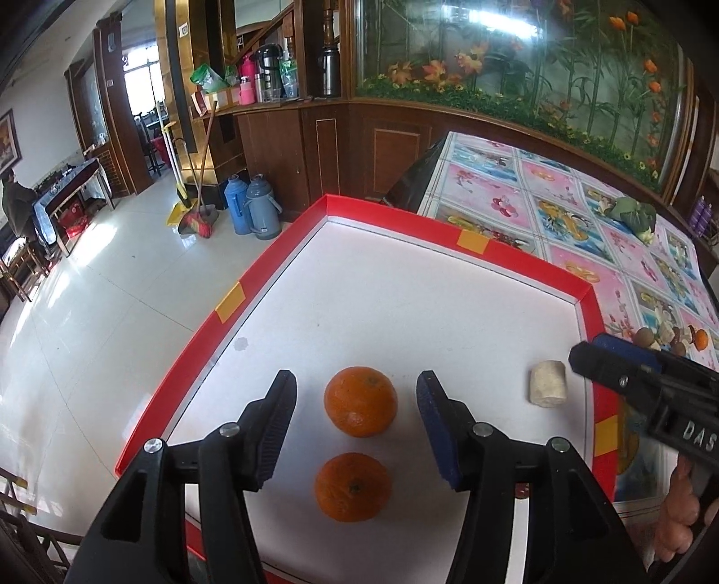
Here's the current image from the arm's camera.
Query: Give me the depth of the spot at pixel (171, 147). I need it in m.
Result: ~1.43 m
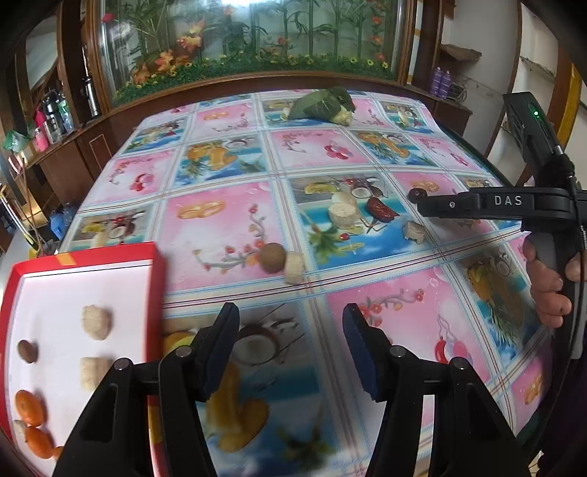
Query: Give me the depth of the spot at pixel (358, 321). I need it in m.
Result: ~0.10 m
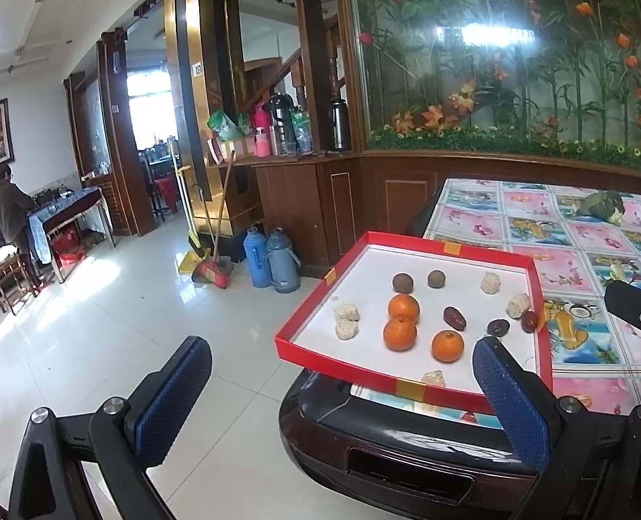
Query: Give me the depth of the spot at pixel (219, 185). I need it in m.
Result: ~2.04 m
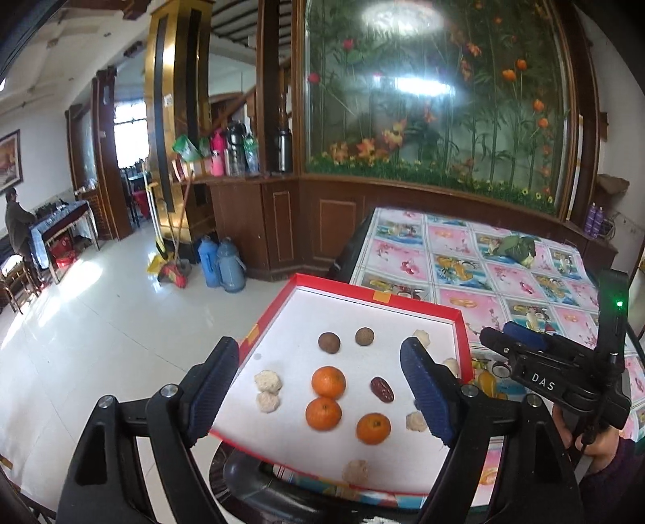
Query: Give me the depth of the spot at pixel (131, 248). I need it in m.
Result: ~2.36 m
